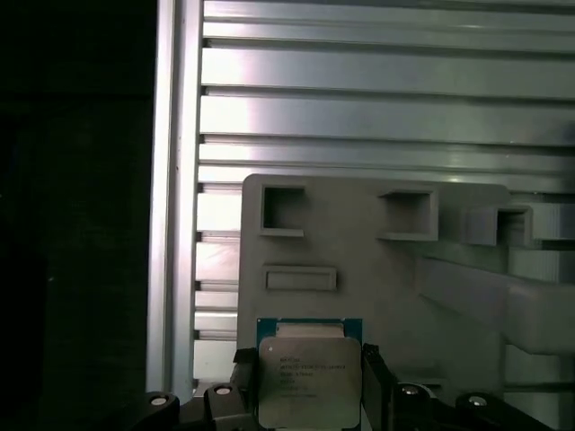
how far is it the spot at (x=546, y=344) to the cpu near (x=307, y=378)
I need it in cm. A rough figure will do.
10

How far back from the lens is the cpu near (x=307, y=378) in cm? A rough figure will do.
15

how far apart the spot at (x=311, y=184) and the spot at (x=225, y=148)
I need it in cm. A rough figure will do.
8

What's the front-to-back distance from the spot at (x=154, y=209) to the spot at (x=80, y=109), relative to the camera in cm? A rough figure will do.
81

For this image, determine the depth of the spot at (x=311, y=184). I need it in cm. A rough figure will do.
29

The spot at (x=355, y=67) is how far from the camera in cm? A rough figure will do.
29

